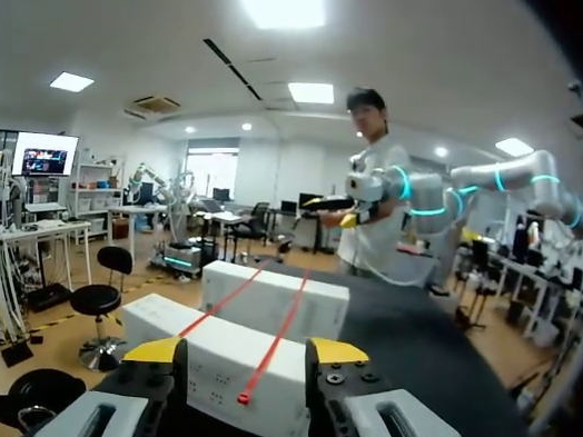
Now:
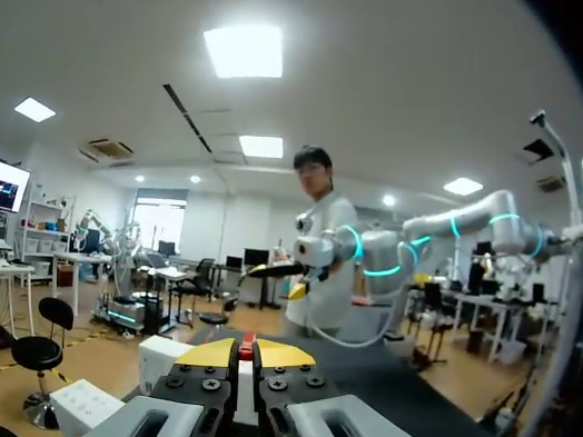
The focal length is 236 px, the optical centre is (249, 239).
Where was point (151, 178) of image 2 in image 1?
[202, 129]
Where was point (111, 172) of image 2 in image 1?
[160, 127]
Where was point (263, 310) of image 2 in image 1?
[316, 254]
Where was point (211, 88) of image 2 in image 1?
[253, 39]
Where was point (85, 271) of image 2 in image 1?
[140, 222]
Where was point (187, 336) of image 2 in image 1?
hidden
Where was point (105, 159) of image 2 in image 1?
[152, 115]
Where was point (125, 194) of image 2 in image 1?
[176, 145]
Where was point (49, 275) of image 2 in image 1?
[104, 230]
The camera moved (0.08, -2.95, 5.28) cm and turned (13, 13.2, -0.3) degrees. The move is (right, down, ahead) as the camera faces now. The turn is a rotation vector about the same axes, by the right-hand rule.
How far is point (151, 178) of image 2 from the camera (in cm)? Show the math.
Match in image 1: (202, 129)
Lens distortion: too large to triangulate
Depth ≈ 488.9 cm
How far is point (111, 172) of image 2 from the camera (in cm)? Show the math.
Match in image 1: (160, 127)
Lens distortion: too large to triangulate
Depth ≈ 459.0 cm
